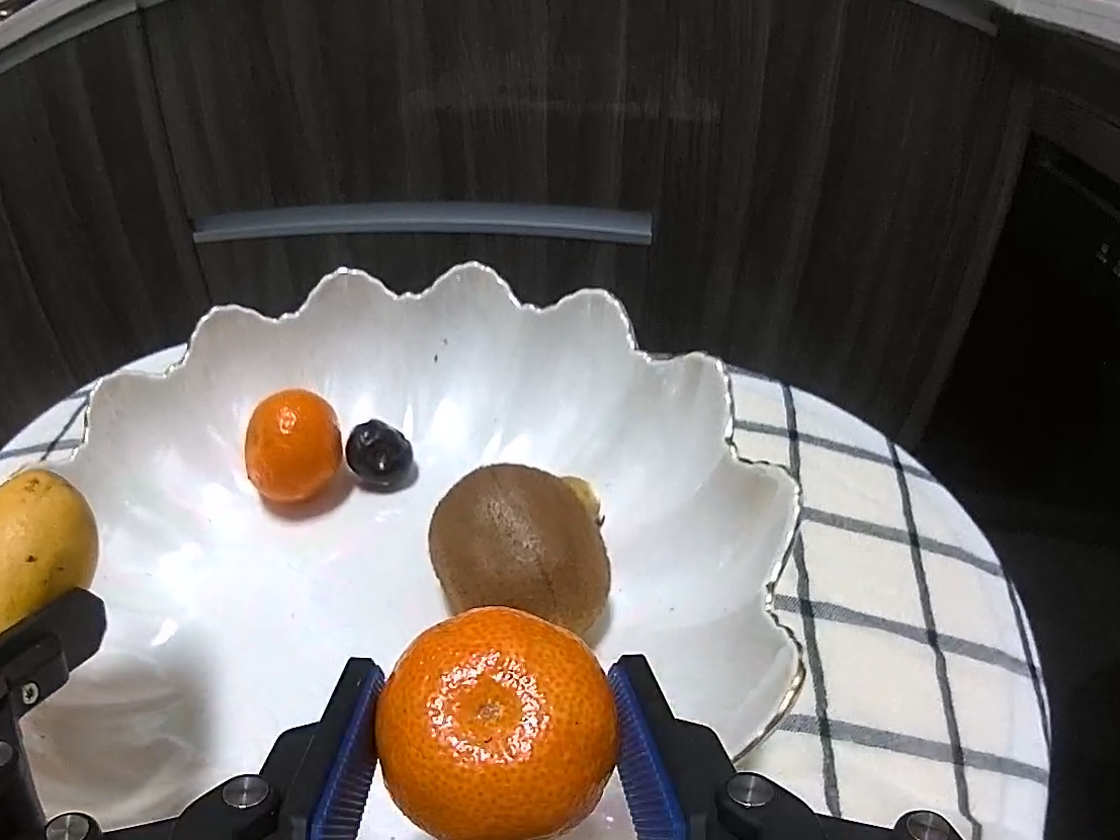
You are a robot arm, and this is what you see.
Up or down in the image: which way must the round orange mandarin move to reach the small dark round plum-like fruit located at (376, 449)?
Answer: up
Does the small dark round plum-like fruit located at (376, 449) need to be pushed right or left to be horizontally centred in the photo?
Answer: right
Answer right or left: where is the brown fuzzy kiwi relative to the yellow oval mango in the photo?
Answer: right
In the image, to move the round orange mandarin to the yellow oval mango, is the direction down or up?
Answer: up
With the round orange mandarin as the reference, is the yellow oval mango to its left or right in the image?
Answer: left
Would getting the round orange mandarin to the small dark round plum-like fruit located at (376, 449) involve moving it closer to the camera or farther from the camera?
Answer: farther
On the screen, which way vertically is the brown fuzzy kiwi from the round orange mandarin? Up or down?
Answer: up
